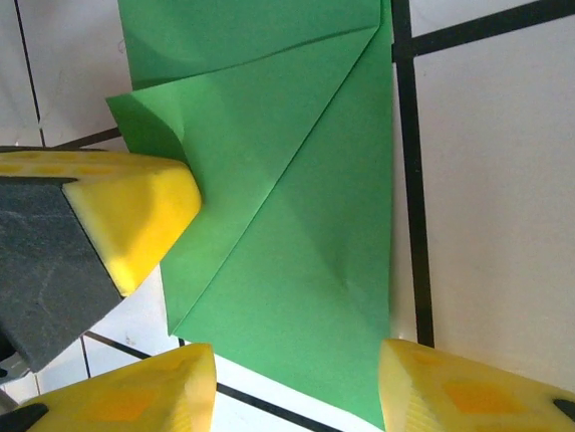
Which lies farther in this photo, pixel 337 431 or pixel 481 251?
pixel 337 431

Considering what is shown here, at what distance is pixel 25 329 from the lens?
106mm

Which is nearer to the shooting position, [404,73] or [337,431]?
[404,73]

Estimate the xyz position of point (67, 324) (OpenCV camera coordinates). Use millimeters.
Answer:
(-61, 30, 108)

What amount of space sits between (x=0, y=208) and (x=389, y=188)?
0.093 meters

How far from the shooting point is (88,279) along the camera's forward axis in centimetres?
10.6

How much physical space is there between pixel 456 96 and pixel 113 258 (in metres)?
0.092

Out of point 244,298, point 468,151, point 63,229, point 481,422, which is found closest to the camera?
point 481,422

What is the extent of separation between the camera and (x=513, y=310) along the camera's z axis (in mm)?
79

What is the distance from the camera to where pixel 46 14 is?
183mm

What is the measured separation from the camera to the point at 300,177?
0.351 ft

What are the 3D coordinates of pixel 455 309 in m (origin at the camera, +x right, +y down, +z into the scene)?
(0.037, 0.021, 0.087)

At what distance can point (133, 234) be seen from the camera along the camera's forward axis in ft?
0.357

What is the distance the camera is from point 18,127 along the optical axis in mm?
229

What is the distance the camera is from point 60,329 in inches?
4.26

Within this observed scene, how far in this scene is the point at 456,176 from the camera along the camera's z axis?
0.082 metres

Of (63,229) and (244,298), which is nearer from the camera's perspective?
(63,229)

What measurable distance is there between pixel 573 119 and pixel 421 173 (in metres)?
0.028

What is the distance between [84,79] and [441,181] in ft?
0.516

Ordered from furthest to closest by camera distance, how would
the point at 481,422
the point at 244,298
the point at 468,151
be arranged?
the point at 244,298 → the point at 468,151 → the point at 481,422

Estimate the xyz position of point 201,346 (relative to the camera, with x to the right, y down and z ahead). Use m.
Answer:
(-0.019, 0.029, 0.087)

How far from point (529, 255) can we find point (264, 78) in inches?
3.02

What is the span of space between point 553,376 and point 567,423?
23 mm
